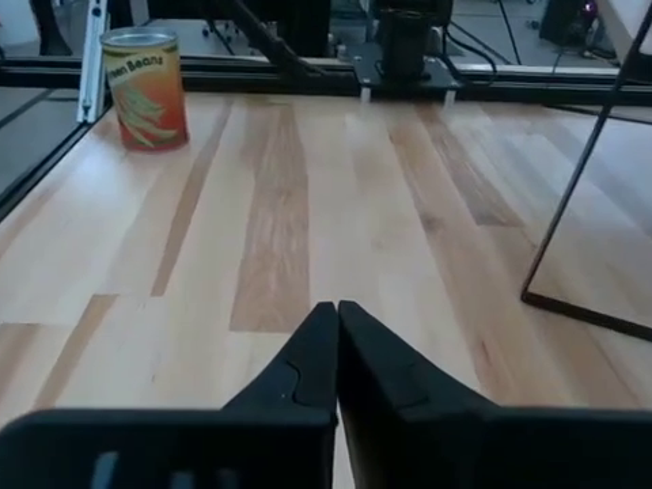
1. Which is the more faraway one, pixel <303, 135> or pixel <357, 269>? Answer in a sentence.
The more distant is pixel <303, 135>.
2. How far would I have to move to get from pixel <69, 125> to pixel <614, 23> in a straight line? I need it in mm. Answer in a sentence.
My estimate is 494 millimeters.
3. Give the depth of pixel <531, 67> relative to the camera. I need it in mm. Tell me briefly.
664 millimeters, roughly.
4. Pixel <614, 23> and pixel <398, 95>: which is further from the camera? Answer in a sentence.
My answer is pixel <398, 95>.
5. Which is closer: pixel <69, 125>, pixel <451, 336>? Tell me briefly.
Pixel <451, 336>, I think.
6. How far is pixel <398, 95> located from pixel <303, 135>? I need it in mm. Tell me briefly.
~169 millimeters
